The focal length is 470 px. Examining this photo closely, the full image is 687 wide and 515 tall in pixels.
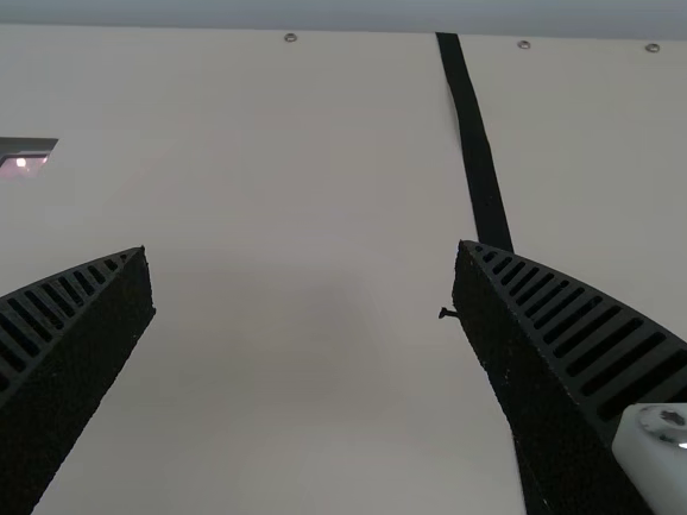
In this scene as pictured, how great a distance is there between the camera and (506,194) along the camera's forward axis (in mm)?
374

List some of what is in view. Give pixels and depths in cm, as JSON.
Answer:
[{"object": "strip", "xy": [478, 157], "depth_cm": 40.0}]

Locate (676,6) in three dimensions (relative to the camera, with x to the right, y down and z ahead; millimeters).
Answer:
(377, -284, 537)

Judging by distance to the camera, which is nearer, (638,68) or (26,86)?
(26,86)

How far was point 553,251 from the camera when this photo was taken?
0.341 m

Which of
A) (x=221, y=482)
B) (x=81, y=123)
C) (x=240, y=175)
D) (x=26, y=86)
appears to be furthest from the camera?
(x=26, y=86)

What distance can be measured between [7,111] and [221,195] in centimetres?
24.5

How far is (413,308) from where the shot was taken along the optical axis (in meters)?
0.310

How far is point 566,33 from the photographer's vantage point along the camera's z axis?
559mm

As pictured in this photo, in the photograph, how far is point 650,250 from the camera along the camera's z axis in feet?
1.129

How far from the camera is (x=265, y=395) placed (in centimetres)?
27.2

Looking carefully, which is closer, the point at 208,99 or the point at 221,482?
the point at 221,482

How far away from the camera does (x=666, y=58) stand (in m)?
0.500

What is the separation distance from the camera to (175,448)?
253mm

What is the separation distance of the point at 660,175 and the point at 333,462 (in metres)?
0.353

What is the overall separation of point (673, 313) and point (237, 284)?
0.960 feet

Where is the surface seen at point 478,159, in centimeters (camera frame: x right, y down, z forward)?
(11.4, -8.2, 39.8)

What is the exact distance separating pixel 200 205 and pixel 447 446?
0.806 feet
